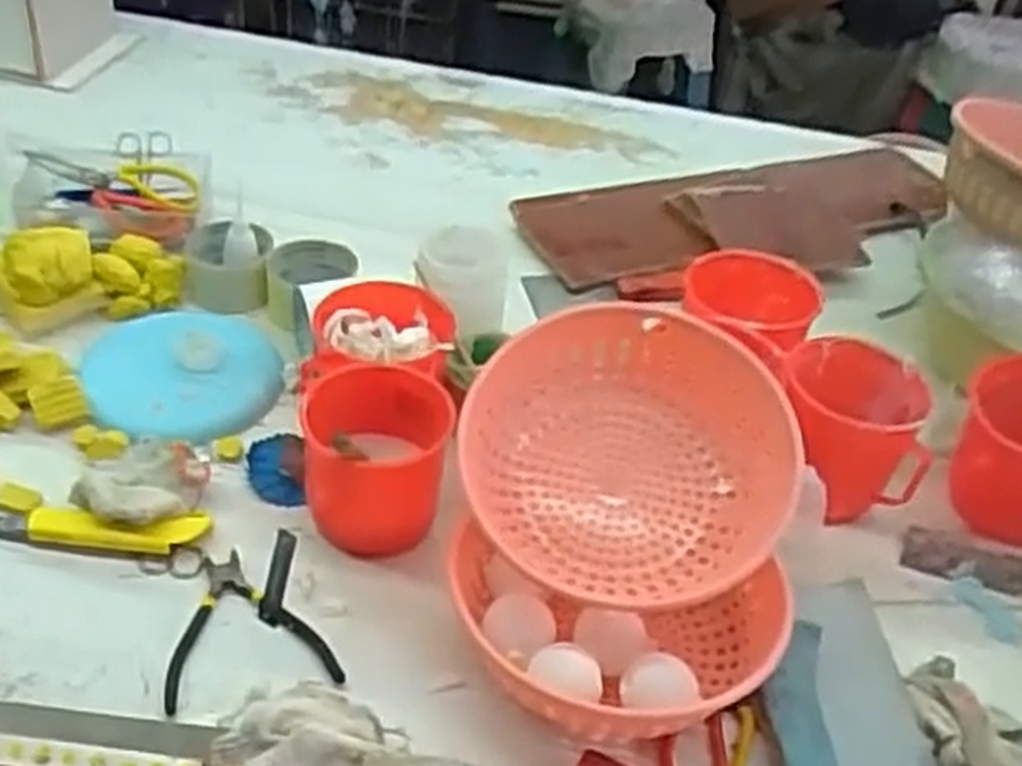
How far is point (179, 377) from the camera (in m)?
1.010
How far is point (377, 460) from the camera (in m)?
0.830
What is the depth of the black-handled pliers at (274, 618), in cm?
82.9
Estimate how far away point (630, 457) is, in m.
0.781
